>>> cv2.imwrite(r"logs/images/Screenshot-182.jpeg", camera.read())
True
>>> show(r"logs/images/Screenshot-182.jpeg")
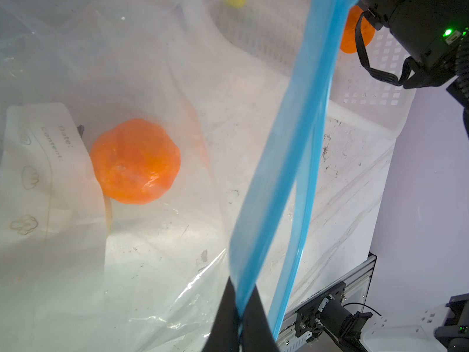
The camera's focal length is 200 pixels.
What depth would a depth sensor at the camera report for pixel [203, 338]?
309 millimeters, roughly.
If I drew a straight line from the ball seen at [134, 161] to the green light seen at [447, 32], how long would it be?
Around 238 millimeters.
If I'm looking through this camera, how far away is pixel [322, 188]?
396 millimeters or so.
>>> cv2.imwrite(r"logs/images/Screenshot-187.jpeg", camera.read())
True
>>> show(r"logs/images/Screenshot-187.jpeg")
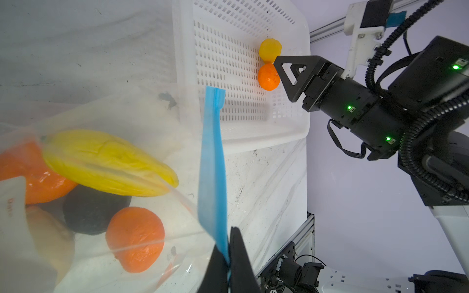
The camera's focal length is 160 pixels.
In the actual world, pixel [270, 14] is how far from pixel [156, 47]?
Straight line: 256 millimeters.
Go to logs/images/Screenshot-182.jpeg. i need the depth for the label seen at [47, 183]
It's roughly 169 millimeters from the lens.
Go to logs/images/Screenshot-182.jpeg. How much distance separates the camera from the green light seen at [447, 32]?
Somewhere near 127 millimeters.
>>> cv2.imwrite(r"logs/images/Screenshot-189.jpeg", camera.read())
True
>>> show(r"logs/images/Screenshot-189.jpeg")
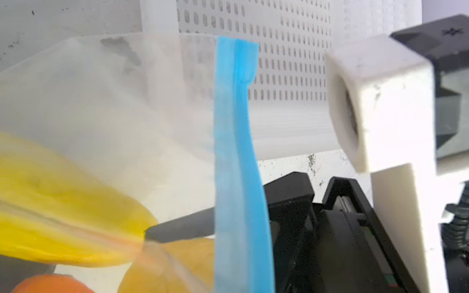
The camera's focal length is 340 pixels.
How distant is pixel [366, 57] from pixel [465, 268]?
Around 107 millimeters.
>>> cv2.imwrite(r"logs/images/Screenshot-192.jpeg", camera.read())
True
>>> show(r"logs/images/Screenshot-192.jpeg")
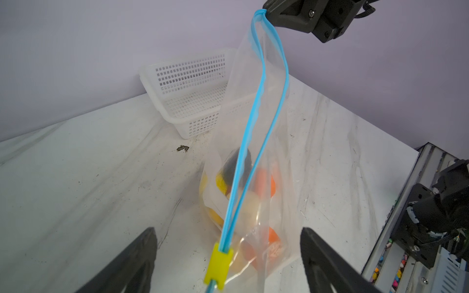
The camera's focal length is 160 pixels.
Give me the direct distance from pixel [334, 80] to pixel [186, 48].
Close to 590 millimeters.
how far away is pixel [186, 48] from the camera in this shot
Approximately 601 millimeters.
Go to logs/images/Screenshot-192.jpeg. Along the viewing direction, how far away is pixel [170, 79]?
Maybe 540 millimeters.
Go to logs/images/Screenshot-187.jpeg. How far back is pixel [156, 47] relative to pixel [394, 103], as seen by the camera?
The gap is 47 millimeters.
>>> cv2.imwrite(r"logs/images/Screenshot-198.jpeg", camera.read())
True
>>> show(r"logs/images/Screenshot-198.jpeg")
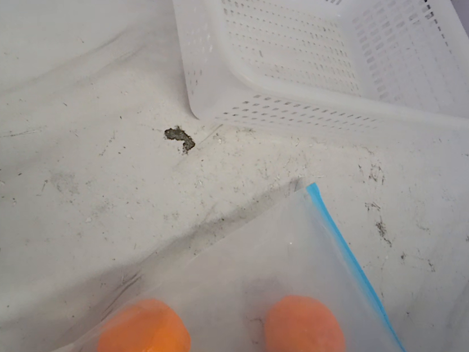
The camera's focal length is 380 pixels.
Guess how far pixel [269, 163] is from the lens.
Around 414 millimeters.
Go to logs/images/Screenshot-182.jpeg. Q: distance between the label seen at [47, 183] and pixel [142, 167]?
They're about 82 millimeters apart.
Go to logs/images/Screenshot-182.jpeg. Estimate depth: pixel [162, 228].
Roughly 232 millimeters.
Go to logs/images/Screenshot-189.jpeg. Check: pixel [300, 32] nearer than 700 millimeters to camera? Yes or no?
Yes.
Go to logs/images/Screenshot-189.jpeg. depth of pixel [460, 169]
That's 91 millimeters.
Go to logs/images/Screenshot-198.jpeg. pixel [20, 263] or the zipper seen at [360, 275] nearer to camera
Pixel [20, 263], it seems.
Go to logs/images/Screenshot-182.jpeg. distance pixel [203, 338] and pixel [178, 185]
I'd say 236 millimeters.
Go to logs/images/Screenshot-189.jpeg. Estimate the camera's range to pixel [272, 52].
385 millimeters, roughly.
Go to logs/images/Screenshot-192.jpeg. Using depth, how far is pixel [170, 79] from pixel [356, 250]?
~634 millimeters
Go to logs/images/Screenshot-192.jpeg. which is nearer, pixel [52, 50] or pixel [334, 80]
Pixel [52, 50], I think.
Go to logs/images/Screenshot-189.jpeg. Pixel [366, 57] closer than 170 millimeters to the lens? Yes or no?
Yes.
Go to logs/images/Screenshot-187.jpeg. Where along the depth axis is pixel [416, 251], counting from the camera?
I'd estimate 544 millimeters.
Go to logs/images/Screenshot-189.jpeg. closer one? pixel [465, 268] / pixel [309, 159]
Pixel [465, 268] is closest.
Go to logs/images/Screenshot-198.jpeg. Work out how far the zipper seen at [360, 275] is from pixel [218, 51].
It comes to 268 millimeters.
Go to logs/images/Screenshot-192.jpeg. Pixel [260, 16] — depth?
It's roughly 186 millimeters from the lens.
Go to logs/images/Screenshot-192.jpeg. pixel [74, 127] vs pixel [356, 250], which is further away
Pixel [74, 127] is farther.
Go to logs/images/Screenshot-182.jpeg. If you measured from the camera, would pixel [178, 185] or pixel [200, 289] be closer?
Pixel [178, 185], it seems.
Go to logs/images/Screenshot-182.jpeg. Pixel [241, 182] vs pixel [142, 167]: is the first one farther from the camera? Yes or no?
Yes.
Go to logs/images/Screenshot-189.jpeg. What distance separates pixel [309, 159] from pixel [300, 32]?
Straight line: 147 millimeters.
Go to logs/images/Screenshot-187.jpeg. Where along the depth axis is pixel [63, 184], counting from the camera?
Looks like 143 millimeters.
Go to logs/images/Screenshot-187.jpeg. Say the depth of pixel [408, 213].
Approximately 544 millimeters.
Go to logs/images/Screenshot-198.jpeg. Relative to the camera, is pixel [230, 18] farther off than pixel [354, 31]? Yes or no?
No.
